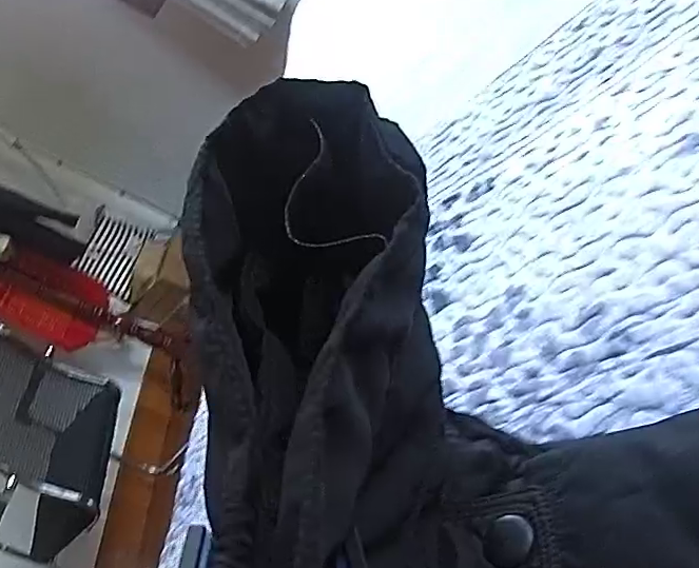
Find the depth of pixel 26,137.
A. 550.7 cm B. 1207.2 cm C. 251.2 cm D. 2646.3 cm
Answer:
C
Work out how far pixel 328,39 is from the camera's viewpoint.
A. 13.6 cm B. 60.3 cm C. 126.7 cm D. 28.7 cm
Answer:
C
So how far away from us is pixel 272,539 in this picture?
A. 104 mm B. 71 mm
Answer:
A
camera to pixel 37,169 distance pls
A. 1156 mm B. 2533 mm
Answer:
B
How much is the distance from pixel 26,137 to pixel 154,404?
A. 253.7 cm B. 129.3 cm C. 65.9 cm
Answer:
B
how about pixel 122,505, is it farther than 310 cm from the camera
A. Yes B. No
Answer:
B
